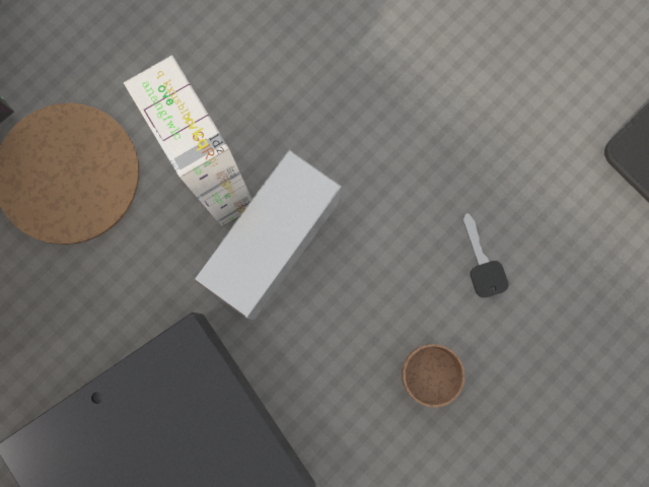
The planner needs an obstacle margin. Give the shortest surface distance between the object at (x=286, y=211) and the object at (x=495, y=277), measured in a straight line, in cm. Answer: Roughly 8 centimetres
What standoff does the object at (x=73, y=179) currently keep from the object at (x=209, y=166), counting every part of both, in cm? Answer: Roughly 3 centimetres
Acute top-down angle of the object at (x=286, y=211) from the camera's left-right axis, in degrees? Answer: Roughly 55 degrees
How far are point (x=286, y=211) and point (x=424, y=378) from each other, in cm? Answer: Roughly 13 centimetres
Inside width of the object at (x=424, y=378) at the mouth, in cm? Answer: Roughly 3 centimetres
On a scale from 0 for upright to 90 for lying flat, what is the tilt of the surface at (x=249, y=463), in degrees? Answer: Roughly 90 degrees
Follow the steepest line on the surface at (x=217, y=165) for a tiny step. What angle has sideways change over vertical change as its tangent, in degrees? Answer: Roughly 0 degrees
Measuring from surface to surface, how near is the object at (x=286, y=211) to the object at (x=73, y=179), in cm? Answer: Roughly 7 centimetres
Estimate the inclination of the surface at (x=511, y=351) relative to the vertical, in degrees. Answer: Roughly 90 degrees
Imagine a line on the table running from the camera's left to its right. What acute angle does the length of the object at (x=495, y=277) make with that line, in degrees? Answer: Roughly 72 degrees
